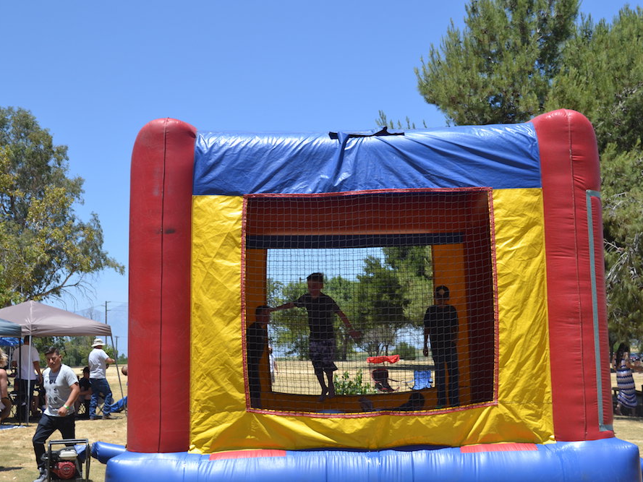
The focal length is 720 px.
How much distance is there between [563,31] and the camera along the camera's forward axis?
14766mm

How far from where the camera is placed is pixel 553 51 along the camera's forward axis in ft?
48.3

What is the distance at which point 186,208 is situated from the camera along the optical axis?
4708 millimetres

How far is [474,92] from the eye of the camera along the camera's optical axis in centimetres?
1420

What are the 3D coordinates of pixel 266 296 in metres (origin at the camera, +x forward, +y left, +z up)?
(6.21, 0.48, -0.48)

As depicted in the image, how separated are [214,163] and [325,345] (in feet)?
6.29

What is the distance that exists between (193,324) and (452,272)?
9.48ft

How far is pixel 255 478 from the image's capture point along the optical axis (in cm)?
435

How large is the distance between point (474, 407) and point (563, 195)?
1515mm

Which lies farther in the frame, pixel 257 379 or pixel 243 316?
pixel 257 379

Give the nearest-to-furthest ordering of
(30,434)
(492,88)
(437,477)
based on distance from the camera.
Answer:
(437,477) → (30,434) → (492,88)

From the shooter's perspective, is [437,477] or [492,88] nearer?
[437,477]

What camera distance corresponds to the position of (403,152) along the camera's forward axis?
4839 mm

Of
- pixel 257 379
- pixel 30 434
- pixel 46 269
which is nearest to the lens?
pixel 257 379

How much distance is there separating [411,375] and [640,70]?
25.4 feet

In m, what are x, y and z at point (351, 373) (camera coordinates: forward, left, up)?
(9.69, -0.41, -1.79)

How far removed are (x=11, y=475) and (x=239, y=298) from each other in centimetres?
410

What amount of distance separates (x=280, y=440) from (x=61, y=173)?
32809 millimetres

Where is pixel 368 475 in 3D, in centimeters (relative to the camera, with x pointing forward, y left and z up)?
(442, -29, -144)

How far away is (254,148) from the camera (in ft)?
15.9

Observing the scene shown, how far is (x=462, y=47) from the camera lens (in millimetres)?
14909

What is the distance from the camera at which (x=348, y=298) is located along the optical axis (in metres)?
8.55

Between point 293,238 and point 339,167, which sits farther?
point 293,238
